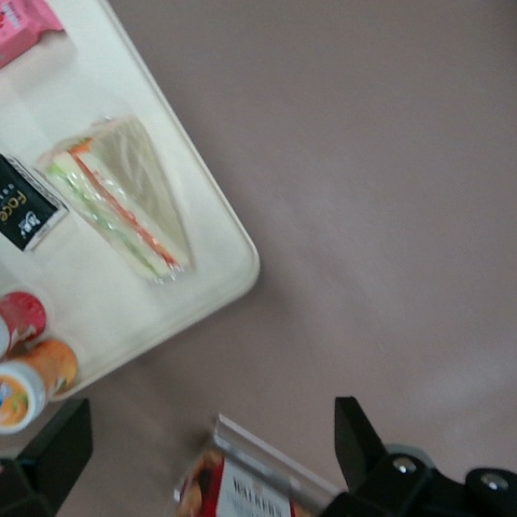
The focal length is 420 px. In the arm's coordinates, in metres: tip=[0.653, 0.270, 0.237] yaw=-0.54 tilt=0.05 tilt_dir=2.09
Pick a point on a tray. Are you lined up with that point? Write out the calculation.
Tray: at (222, 276)
Where the gripper would land: (245, 289)
Offset right in the image: about -0.022 m
Offset up in the image: about 0.014 m
Image right, in the arm's axes = (cos(yaw), sin(yaw)) = (cos(-0.54), sin(-0.54)) = (0.858, -0.514)
Image up, in the arm's axes = (-sin(yaw), cos(yaw)) = (0.514, 0.858)
Move = offset right * image right + offset up * image up = -0.022 * (0.858, -0.514) + 0.014 * (0.514, 0.858) = (-0.012, 0.023) m
Goal = tip + move = (0.653, 0.270) + (-0.012, 0.023) = (0.641, 0.293) m
Distance to move = sqrt((-0.012)^2 + 0.023^2) = 0.026 m
Lined up (within 0.02 m)? 0.026 >= 0.02, so no
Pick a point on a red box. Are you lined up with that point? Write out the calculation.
Red box: at (238, 490)
Where the gripper would land: (245, 289)
Offset right in the image: about -0.007 m
Offset up in the image: about -0.165 m
Image right, in the arm's axes = (cos(yaw), sin(yaw)) = (cos(-0.54), sin(-0.54)) = (0.858, -0.514)
Image up, in the arm's axes = (-sin(yaw), cos(yaw)) = (0.514, 0.858)
Move = offset right * image right + offset up * image up = -0.007 * (0.858, -0.514) + (-0.165) * (0.514, 0.858) = (-0.091, -0.138) m
Goal = tip + move = (0.653, 0.270) + (-0.091, -0.138) = (0.562, 0.132) m
Distance to move = sqrt((-0.091)^2 + (-0.138)^2) = 0.165 m
Lined up (within 0.02 m)? 0.165 >= 0.02, so no
